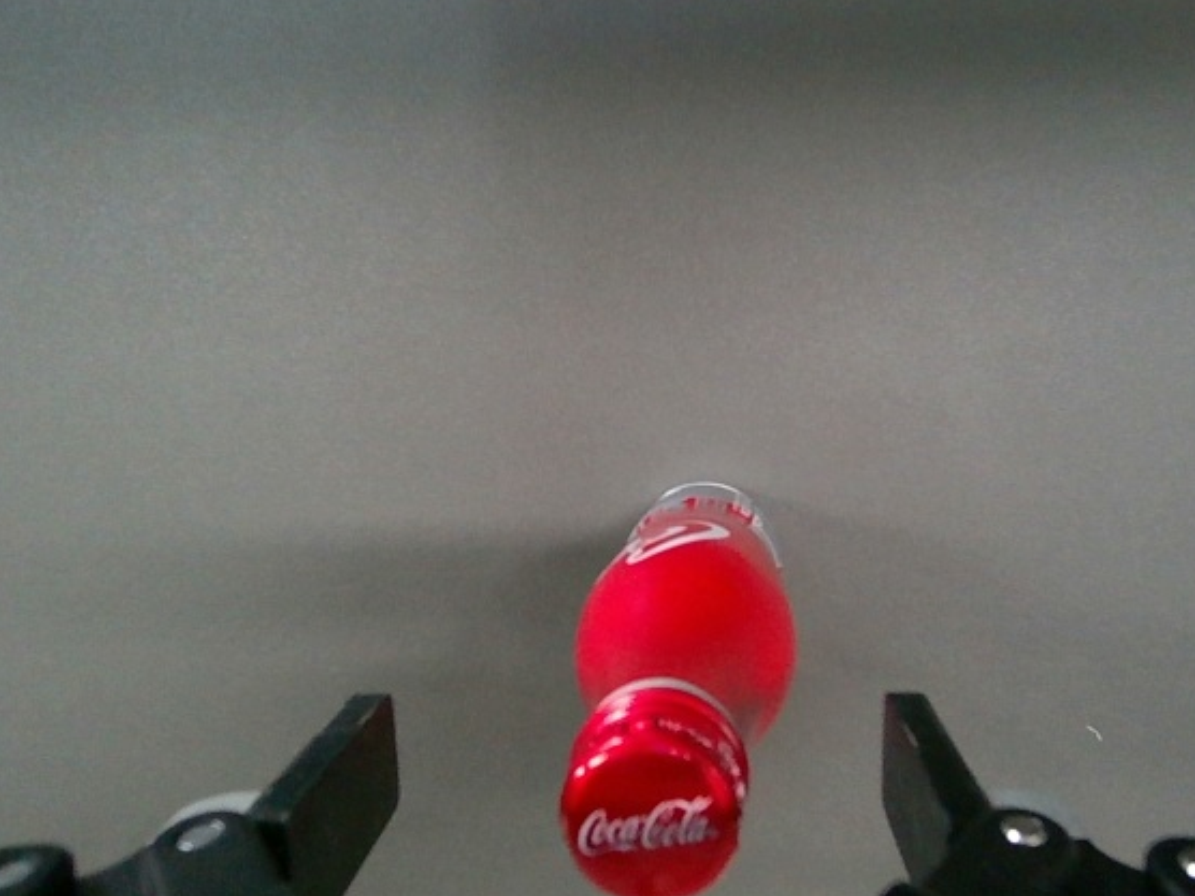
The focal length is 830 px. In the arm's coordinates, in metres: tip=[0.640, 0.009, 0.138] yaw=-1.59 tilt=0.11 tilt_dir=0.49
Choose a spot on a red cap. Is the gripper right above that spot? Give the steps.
Red cap: pixel (652, 828)
Where the gripper would land: (630, 708)
Offset right in the picture ≈ 0.007 m
Offset up in the picture ≈ -0.005 m
Picture right, in the arm's axes = (cos(yaw), sin(yaw)) = (cos(-1.59), sin(-1.59)) = (-0.019, -1.000)
Picture up, in the arm's axes = (-sin(yaw), cos(yaw)) = (1.000, -0.019)
Move = offset right · picture right + offset up · picture up = 0.007 · (-0.019, -1.000) + (-0.005) · (1.000, -0.019) = (-0.005, -0.007) m
New position = tip + move = (0.640, 0.009) + (-0.005, -0.007) = (0.635, 0.002) m
Distance to move = √((-0.005)² + (-0.007)²) = 0.009 m
Lined up (within 0.02 m)? 0.009 < 0.02, so yes
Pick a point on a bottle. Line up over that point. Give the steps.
Bottle: pixel (684, 641)
Where the gripper would land: (630, 708)
Offset right in the picture ≈ 0.011 m
Offset up in the picture ≈ 0.012 m
Picture right, in the arm's axes = (cos(yaw), sin(yaw)) = (cos(-1.59), sin(-1.59)) = (-0.019, -1.000)
Picture up, in the arm's axes = (-sin(yaw), cos(yaw)) = (1.000, -0.019)
Move = offset right · picture right + offset up · picture up = 0.011 · (-0.019, -1.000) + 0.012 · (1.000, -0.019) = (0.012, -0.011) m
New position = tip + move = (0.640, 0.009) + (0.012, -0.011) = (0.652, -0.002) m
Distance to move = √(0.012² + (-0.011)²) = 0.016 m
Lined up already (within 0.02 m)? 0.016 < 0.02, so yes
